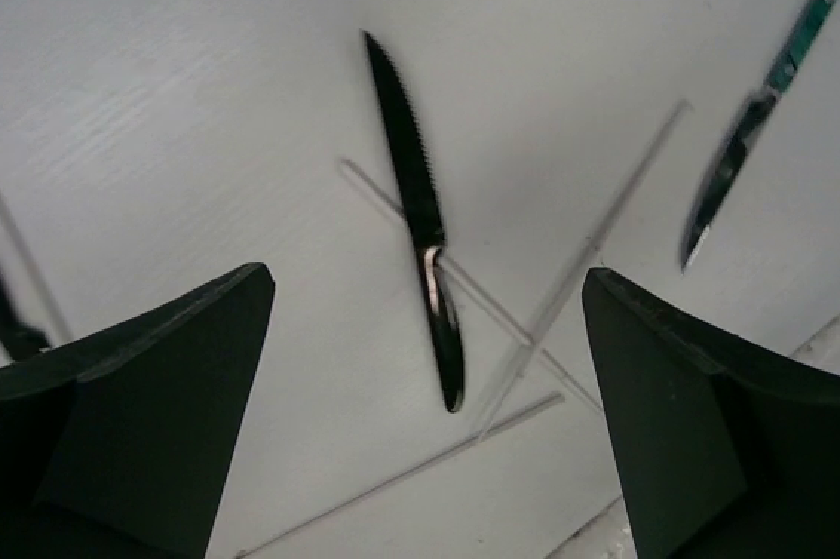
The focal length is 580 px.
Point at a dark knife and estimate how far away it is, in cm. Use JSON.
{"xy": [410, 159], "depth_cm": 29.8}
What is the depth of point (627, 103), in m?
0.33
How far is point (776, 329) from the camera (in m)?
0.37
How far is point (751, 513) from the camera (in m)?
0.07
